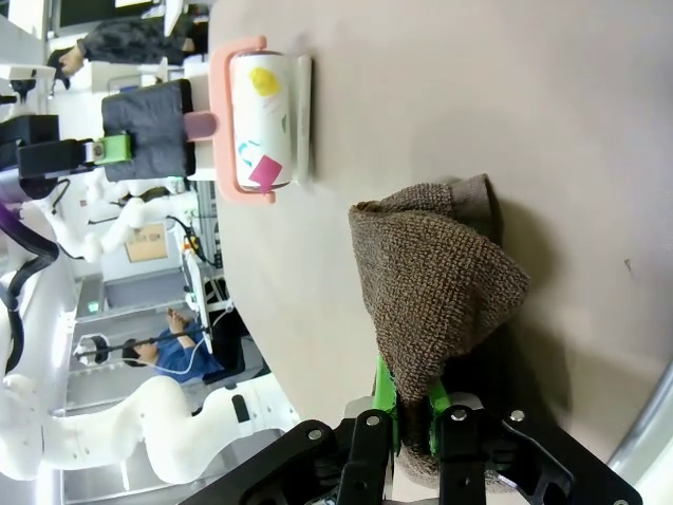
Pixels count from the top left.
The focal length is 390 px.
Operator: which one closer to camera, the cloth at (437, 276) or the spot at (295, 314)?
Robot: I'd say the cloth at (437, 276).
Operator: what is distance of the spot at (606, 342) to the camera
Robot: 115 millimetres from the camera.
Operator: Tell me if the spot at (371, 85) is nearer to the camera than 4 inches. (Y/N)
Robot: N
